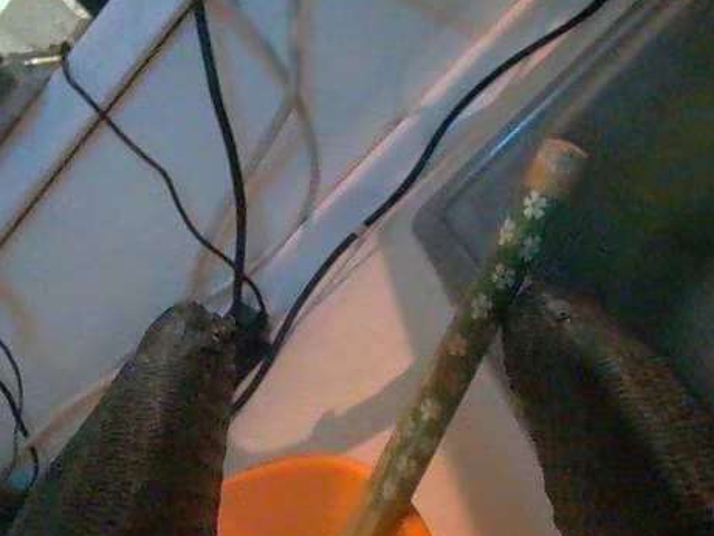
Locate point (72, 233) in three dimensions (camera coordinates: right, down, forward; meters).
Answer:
(-0.210, -0.025, 0.448)

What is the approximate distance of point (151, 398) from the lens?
0.236 feet

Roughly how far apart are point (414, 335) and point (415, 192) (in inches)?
5.96

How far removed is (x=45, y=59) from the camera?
39.8 centimetres

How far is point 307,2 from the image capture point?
1.353 ft

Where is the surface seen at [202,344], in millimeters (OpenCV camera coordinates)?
(-22, 11, 86)

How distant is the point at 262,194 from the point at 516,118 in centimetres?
18.8

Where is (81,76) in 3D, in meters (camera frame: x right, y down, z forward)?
(-0.183, -0.127, 0.405)

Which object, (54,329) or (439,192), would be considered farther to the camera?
(54,329)

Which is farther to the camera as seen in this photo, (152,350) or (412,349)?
(412,349)

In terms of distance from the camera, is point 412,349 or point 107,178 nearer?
point 412,349

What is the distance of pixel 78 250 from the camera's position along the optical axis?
1.487 ft

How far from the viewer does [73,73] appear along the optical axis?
15.89 inches

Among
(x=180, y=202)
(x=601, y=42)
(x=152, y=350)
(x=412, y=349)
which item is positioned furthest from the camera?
(x=180, y=202)

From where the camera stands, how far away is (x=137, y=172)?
0.435m

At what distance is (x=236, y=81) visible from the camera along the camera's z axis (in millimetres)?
424

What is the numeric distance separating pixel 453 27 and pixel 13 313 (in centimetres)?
39.4

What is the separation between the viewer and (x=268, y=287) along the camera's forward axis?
48.3cm

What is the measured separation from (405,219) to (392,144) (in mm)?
64

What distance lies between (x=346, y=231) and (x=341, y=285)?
0.050 metres

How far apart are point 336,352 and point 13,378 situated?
0.967 feet

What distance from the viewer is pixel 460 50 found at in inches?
17.58

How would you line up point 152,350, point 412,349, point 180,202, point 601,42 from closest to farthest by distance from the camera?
point 152,350, point 412,349, point 601,42, point 180,202
